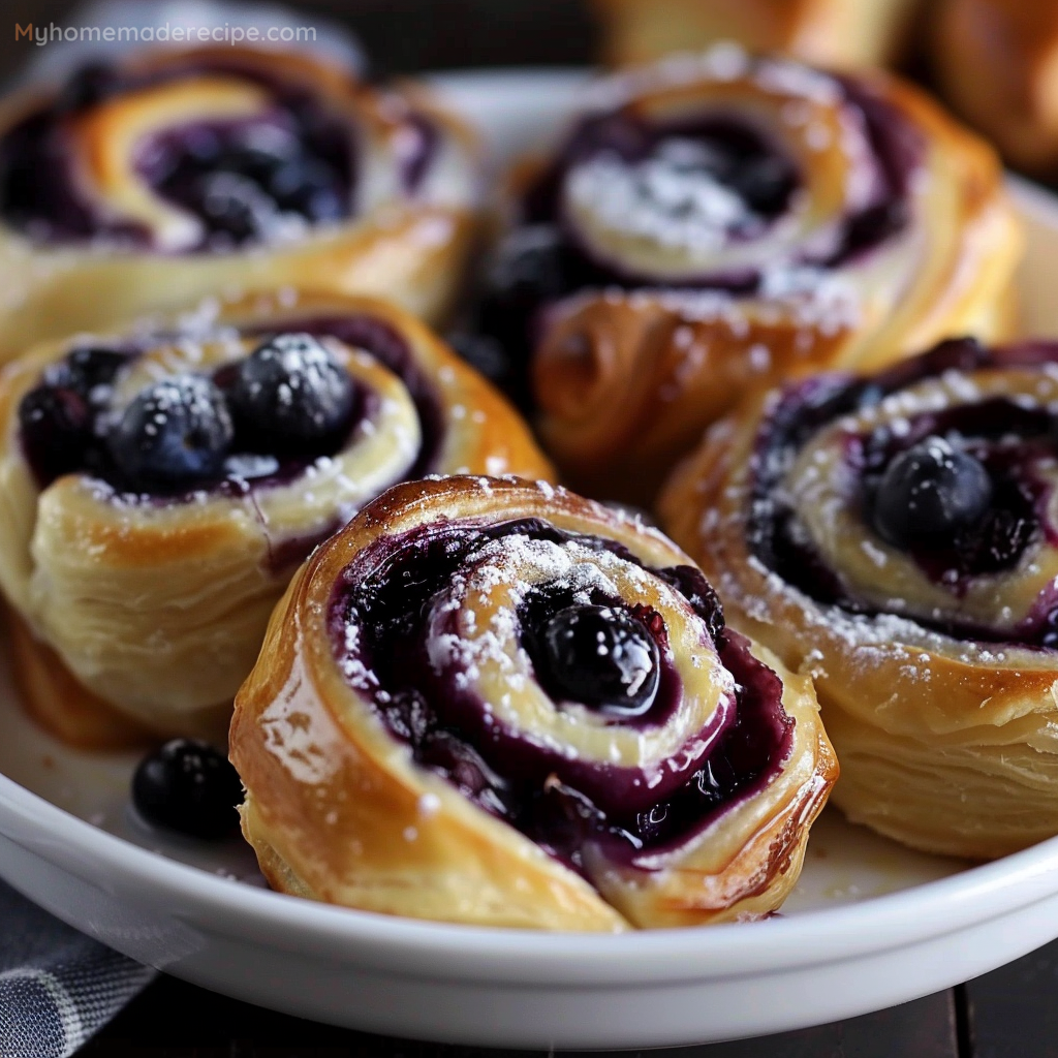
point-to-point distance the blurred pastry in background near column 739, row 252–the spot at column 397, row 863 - 0.140 m
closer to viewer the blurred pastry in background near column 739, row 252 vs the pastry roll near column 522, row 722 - The pastry roll
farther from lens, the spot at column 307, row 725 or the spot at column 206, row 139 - The spot at column 206, row 139
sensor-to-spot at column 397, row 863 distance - 0.223 m
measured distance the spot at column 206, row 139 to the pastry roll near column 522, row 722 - 0.171 m
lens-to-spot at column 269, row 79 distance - 0.380 m
